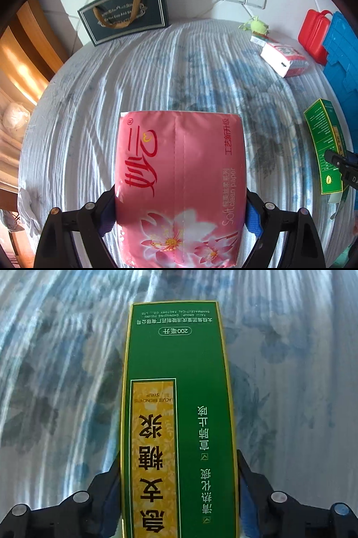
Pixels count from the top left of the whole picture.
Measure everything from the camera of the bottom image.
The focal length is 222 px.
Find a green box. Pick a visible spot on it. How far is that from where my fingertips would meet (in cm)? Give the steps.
Where the fingertips would meet: at (182, 457), depth ~ 12.9 cm
Green box: at (180, 438), depth ~ 9.8 cm
Ahead = object depth - fingertip depth = 9.8 - 12.9 = -3.1 cm
Right of the fingertips ~ -0.1 cm
Down from the fingertips ~ -1.8 cm
Distance = sqrt(ahead**2 + right**2 + down**2) = sqrt((-3.1)**2 + (-0.1)**2 + (-1.8)**2) = 3.6 cm
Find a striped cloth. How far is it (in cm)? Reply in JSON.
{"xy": [41, 366], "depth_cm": 17.9}
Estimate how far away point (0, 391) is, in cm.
17.5
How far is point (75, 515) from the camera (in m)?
0.07
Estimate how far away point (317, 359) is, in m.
0.17
